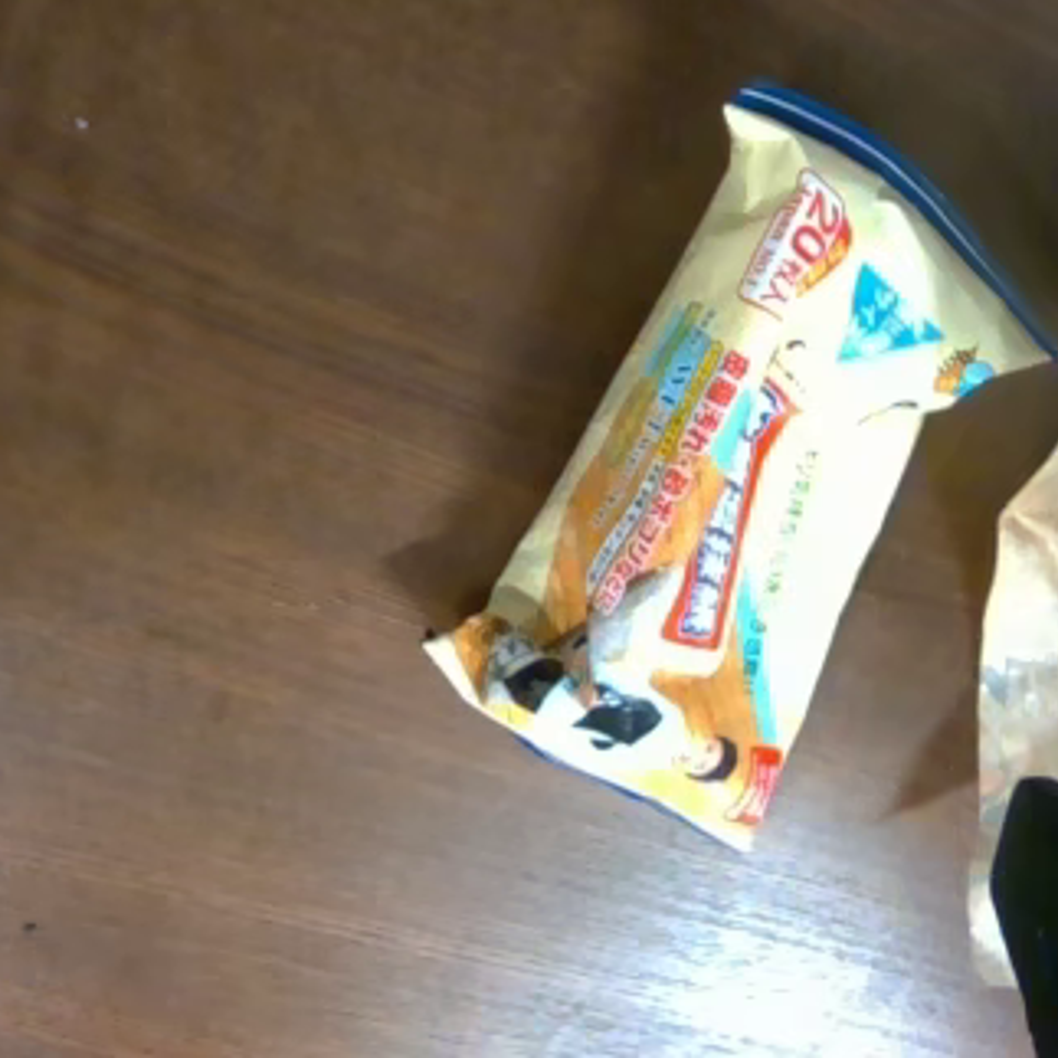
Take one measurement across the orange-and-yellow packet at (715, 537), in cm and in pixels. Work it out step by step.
True size: about 19.6 cm
Edges: (585, 771), (919, 174)
Apparent size = sqrt((919 - 585)^2 + (771 - 174)^2) = 684 px
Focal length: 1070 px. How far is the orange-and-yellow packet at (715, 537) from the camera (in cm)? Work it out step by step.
Depth = focal length * true size / apparent size = 1070 * 19.6 / 684 = 30.7 cm
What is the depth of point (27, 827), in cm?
33.2
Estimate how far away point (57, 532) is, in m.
0.320
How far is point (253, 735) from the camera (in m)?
0.340
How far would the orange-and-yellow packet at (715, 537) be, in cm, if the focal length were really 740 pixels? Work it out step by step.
Depth = focal length * true size / apparent size = 740 * 19.6 / 684 = 21.2 cm
